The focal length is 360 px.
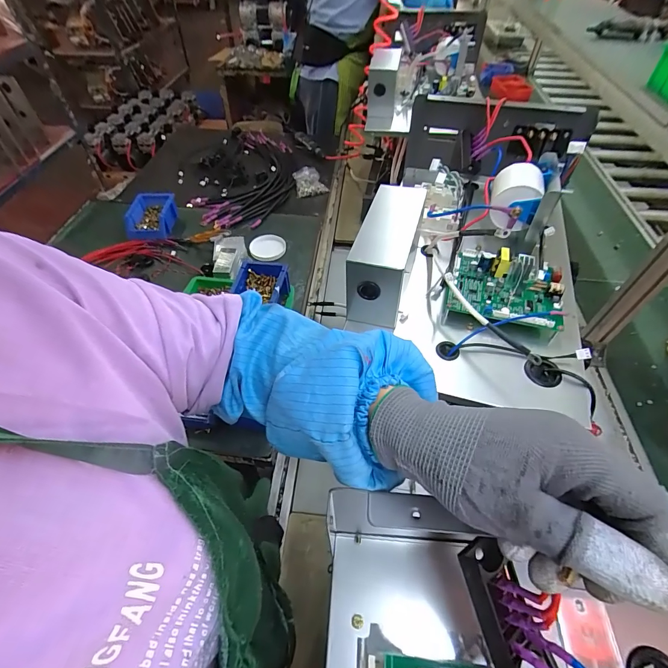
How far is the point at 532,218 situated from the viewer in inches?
21.40

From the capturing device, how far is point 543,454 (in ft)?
0.54

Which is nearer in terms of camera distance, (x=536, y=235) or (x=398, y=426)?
(x=398, y=426)

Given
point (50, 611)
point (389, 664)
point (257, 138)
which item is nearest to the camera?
point (50, 611)

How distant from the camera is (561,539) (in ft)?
0.50

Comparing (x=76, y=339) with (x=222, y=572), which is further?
(x=222, y=572)

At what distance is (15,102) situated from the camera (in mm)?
1644

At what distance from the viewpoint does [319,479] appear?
2.109ft

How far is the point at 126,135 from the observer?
7.507ft

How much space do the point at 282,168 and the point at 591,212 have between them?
3.405ft

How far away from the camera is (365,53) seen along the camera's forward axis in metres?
1.40

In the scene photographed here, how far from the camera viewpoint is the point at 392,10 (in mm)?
1105

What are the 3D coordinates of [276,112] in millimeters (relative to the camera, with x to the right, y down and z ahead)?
(-360, -1388, 2243)

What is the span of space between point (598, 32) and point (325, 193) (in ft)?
3.00

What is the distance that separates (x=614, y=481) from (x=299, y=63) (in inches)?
72.95

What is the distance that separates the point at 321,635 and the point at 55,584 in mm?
515

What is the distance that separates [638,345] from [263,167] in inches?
48.17

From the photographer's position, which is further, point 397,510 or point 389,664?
point 389,664

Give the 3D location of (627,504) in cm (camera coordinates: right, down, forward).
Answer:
(12.6, 7.3, 15.3)

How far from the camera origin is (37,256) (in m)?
0.19

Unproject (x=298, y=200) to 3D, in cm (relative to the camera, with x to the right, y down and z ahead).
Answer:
(-12.1, -46.0, 123.6)

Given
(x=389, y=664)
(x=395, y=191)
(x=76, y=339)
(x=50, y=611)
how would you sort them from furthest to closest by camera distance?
1. (x=395, y=191)
2. (x=389, y=664)
3. (x=76, y=339)
4. (x=50, y=611)

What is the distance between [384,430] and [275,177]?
4.083 ft
